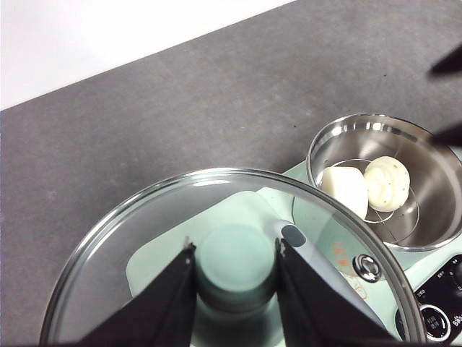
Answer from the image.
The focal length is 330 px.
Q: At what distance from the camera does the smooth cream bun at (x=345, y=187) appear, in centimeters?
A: About 33.8 centimeters.
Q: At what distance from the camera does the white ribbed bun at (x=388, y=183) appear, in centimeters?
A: About 34.4 centimeters.
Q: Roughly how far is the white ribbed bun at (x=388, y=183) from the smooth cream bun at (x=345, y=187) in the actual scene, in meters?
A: About 0.047 meters.
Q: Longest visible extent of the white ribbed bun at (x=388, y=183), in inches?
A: About 2.4 inches.
